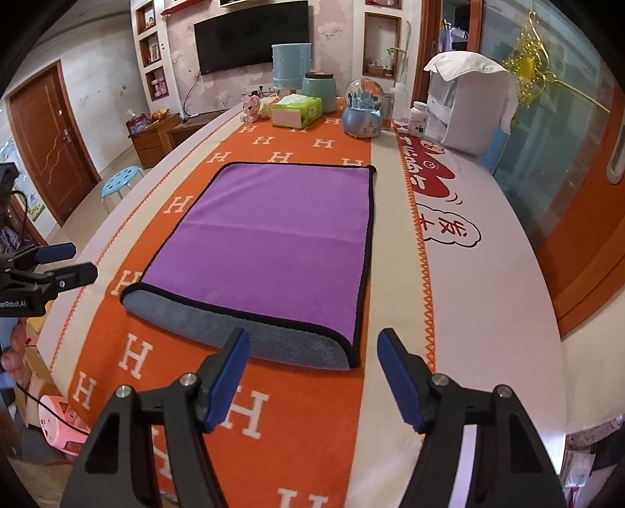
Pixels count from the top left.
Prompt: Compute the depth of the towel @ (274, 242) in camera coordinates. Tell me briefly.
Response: The towel @ (274, 242) sits about 302 millimeters away.

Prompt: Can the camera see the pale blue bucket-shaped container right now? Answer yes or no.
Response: Yes.

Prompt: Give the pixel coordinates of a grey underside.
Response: (275, 341)

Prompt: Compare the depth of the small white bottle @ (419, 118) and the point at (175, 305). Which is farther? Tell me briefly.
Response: Probably the small white bottle @ (419, 118).

